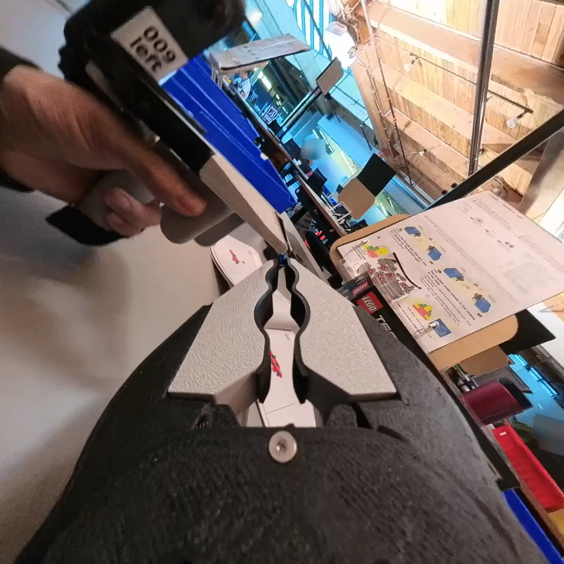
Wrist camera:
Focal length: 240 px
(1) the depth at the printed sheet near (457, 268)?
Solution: 0.494 m
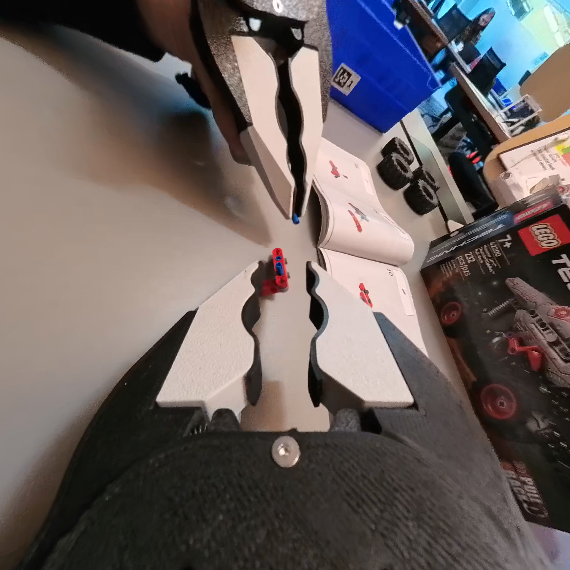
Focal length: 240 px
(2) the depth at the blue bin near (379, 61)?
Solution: 0.354 m
